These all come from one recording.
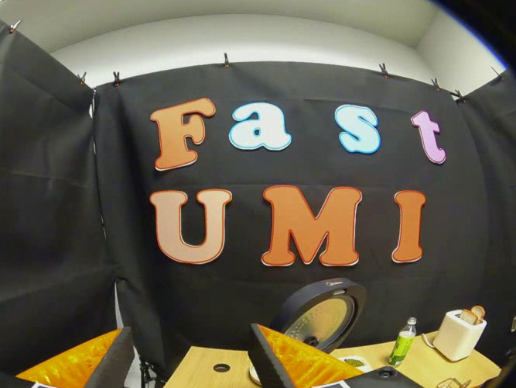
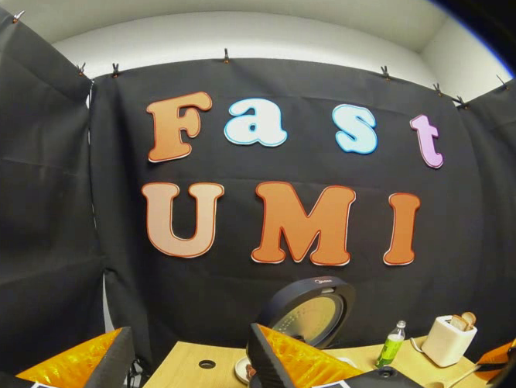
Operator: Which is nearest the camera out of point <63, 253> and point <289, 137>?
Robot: point <63, 253>
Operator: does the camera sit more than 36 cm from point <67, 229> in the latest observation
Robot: yes
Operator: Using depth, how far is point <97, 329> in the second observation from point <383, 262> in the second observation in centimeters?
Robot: approximately 126.5 cm
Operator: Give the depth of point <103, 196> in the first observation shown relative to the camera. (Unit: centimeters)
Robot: approximately 93.6 cm
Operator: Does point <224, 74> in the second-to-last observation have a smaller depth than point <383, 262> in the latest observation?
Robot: no
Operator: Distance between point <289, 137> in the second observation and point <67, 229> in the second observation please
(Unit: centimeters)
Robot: approximately 93.8 cm
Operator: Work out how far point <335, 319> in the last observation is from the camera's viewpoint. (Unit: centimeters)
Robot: approximately 49.1 cm
